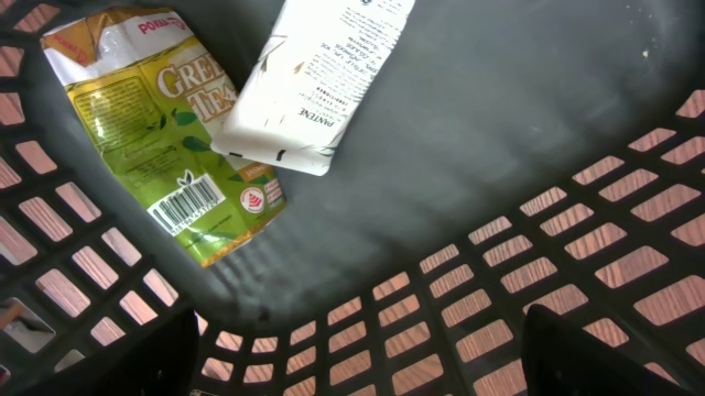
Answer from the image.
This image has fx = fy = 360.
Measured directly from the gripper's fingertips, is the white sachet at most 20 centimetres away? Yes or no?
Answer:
Yes
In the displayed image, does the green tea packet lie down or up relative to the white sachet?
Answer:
Down
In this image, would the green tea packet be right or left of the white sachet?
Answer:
Left
